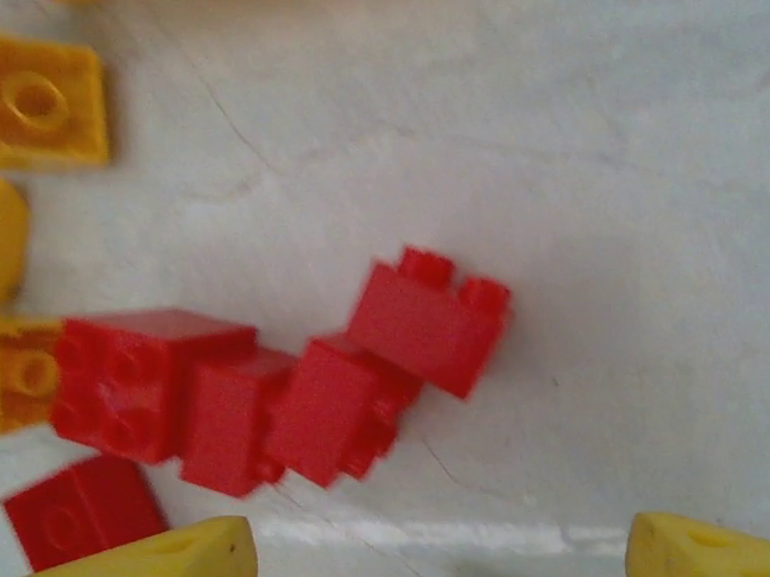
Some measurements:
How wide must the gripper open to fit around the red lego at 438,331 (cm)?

Probably around 3.1 cm.

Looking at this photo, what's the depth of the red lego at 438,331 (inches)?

Close to 4.6 in.

